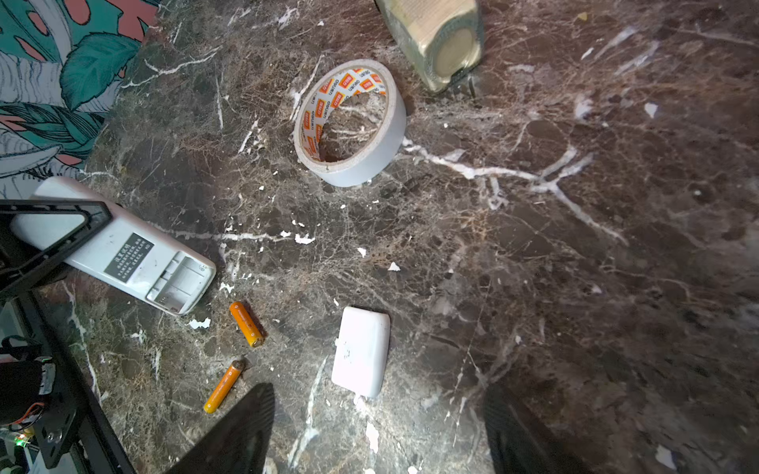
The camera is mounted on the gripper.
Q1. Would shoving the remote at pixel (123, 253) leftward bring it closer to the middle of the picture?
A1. no

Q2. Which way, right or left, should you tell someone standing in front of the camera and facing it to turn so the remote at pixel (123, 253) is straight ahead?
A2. right

